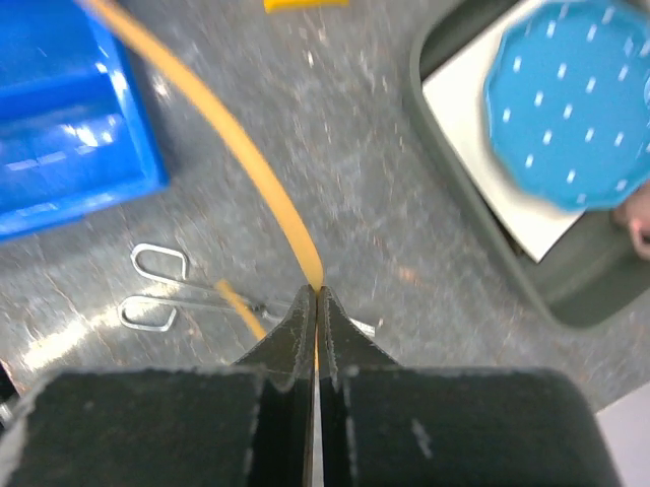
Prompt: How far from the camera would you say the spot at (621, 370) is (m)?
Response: 0.491 meters

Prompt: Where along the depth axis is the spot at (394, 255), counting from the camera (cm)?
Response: 40.7 centimeters

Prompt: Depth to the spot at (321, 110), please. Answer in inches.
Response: 14.8 inches

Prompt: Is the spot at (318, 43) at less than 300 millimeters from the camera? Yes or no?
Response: no

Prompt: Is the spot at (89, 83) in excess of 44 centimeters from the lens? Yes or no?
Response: no

